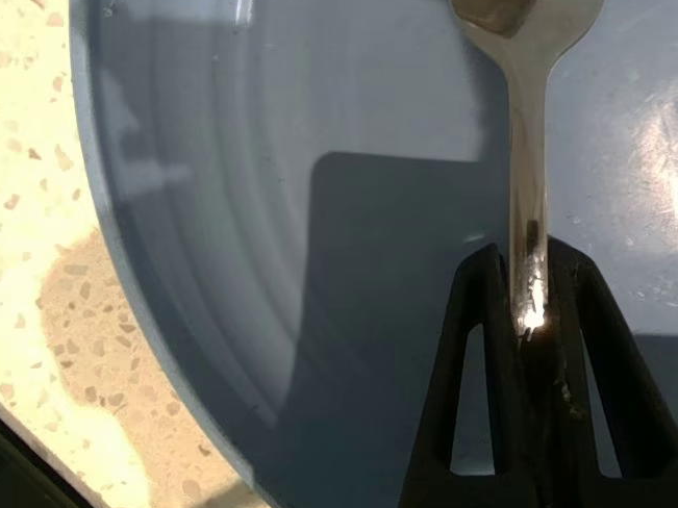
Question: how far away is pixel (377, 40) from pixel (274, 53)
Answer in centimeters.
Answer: 1.9 cm

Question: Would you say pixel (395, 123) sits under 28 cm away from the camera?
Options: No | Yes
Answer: Yes

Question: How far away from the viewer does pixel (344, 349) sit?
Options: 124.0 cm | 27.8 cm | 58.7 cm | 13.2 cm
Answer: 13.2 cm

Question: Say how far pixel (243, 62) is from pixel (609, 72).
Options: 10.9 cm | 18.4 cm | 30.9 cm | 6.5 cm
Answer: 6.5 cm

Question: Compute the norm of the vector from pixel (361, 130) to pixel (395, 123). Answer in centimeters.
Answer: 0.7 cm

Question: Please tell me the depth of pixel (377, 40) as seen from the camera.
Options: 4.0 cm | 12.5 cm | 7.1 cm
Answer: 12.5 cm

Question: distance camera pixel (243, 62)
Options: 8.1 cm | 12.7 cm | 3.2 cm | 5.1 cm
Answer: 12.7 cm

